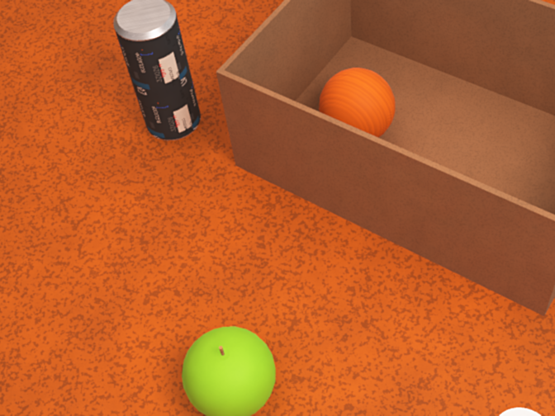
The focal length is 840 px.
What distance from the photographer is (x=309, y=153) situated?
0.683 m

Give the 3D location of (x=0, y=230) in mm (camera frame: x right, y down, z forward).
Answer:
(-247, 20, 754)

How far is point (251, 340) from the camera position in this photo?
603 millimetres

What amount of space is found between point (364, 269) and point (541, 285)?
0.143 metres

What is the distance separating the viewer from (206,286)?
2.295 feet

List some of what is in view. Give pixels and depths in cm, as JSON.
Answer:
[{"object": "can", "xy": [158, 68], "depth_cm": 71.8}]

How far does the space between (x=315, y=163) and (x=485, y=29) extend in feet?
0.667

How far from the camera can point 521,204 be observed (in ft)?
1.882

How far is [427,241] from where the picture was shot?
675 millimetres

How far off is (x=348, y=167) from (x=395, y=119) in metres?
0.141

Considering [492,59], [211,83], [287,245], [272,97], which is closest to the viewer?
[272,97]

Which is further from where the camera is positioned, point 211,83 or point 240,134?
point 211,83

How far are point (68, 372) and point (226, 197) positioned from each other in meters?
0.203

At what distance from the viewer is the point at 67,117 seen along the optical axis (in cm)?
82.9

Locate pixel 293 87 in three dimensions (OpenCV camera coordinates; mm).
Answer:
(15, -113, 795)

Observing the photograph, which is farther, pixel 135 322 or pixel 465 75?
pixel 465 75

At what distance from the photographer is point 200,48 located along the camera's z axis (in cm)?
87.0

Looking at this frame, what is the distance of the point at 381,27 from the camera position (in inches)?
32.28
